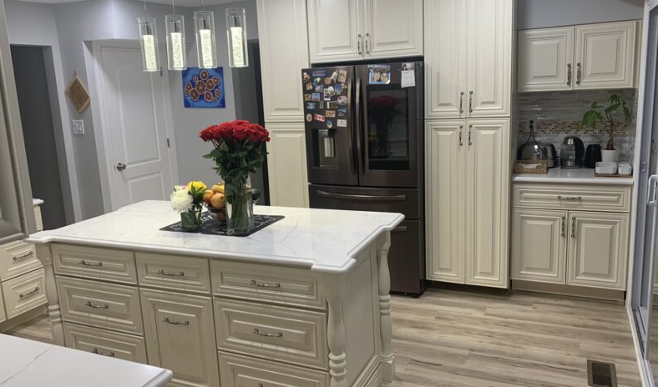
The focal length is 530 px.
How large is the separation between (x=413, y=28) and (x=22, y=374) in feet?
10.6

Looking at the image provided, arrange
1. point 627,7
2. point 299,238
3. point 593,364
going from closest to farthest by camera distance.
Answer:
point 299,238 < point 593,364 < point 627,7

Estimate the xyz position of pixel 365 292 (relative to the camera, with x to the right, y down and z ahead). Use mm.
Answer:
(178, 486, 2625)

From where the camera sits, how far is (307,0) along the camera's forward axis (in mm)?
4038

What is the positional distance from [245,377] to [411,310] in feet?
5.34

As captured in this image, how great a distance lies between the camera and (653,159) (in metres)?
2.97

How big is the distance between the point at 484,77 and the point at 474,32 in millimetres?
320

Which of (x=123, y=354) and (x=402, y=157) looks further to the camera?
(x=402, y=157)

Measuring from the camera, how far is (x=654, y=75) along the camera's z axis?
10.1ft

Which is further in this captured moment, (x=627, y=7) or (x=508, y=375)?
(x=627, y=7)

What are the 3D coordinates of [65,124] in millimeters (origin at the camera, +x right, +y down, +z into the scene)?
(-2405, -629, 4843)

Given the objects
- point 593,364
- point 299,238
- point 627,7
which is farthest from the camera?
point 627,7

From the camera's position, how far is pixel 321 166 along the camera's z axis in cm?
412

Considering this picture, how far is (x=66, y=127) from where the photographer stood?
15.9 ft

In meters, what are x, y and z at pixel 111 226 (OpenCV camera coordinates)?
(-1.19, 0.18, 2.91)

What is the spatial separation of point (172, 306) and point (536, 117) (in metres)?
3.16

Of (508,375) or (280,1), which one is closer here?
(508,375)

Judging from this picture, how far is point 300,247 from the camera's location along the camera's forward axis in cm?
238

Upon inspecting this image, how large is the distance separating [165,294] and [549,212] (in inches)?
106

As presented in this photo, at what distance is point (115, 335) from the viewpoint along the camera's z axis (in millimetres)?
2780

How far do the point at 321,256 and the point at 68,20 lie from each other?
375 centimetres

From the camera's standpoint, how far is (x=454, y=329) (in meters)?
3.48

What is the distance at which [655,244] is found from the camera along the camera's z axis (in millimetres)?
2589
